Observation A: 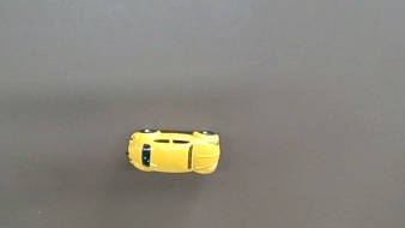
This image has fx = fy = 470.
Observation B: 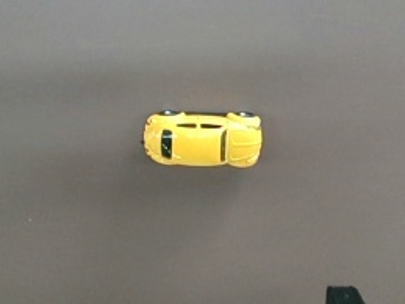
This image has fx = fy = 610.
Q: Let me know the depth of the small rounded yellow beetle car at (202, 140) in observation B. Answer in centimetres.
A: 52.5 centimeters
